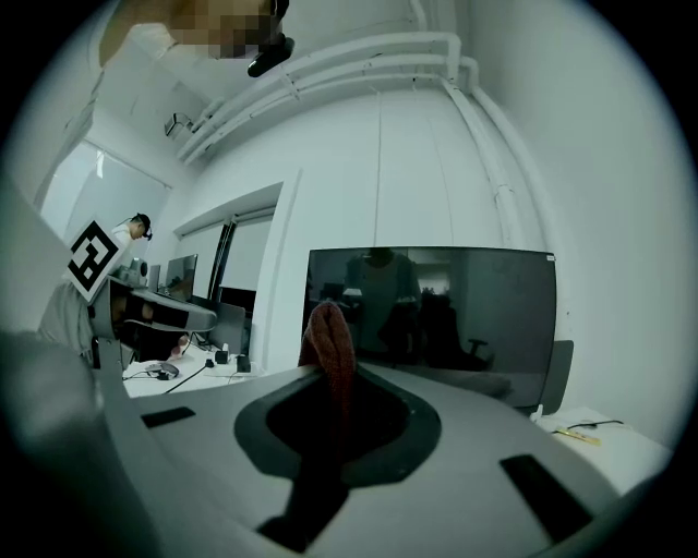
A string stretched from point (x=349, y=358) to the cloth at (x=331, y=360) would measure 0.01 m.
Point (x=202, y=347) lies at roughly 0.66 m from the camera.
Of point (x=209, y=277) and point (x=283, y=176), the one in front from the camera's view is point (x=283, y=176).
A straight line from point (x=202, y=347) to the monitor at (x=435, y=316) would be 1.03 m long.
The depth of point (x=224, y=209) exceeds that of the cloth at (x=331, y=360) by 1.10 m.
